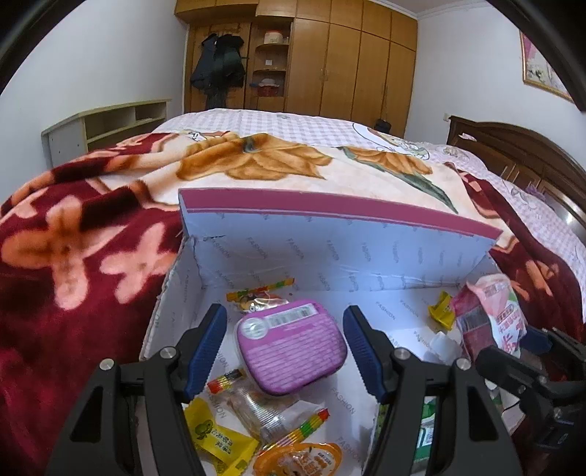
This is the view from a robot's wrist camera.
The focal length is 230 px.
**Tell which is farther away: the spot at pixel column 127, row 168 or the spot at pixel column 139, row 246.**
The spot at pixel column 127, row 168.

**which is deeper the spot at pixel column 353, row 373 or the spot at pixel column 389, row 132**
The spot at pixel column 389, row 132.

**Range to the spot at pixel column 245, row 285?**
0.17m.

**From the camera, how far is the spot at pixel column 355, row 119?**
2.32m.

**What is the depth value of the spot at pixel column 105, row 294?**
0.14m.

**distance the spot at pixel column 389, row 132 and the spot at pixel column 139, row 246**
3.08m.

